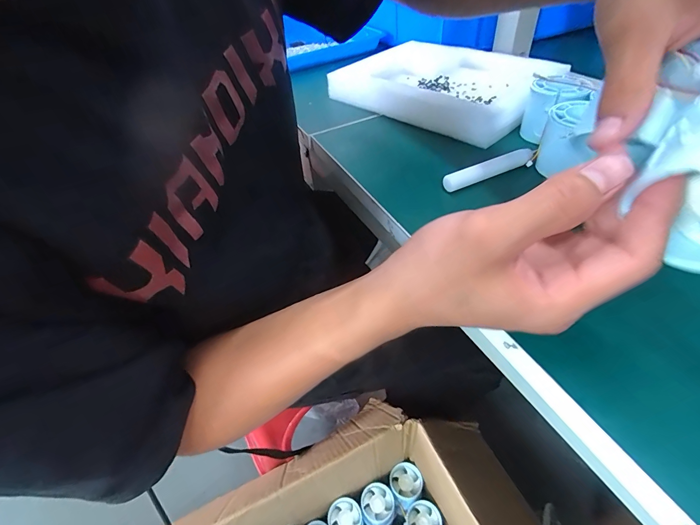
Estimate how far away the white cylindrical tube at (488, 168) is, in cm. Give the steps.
Endpoints: (442, 186), (534, 153)
True size ≈ 9.0 cm
Size in the image = √((534 − 442)² + (186 − 153)²) = 98 px
Focal length ≈ 340 px
Distance from the camera = focal length × true size / size in the image = 340 × 9.0 / 98 = 31.2 cm
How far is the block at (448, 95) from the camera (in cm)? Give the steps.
Endpoints: (327, 82), (570, 66)
True size ≈ 33.0 cm
Size in the image = √((570 − 327)² + (82 − 66)²) = 244 px
Distance from the camera = focal length × true size / size in the image = 340 × 33.0 / 244 = 46.0 cm
